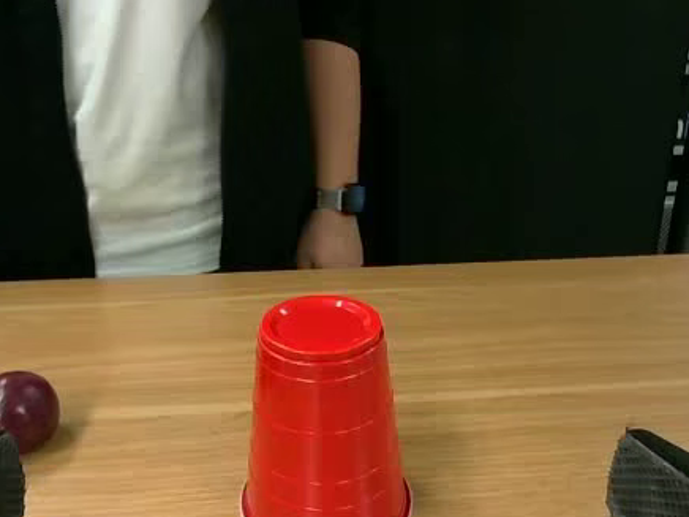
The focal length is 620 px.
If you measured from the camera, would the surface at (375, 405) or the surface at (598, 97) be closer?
The nearer one is the surface at (375, 405).
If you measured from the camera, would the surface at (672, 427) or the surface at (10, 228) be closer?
The nearer one is the surface at (672, 427).
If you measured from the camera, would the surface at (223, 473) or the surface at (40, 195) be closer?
The nearer one is the surface at (223, 473).
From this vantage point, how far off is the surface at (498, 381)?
Roughly 46.2 cm.
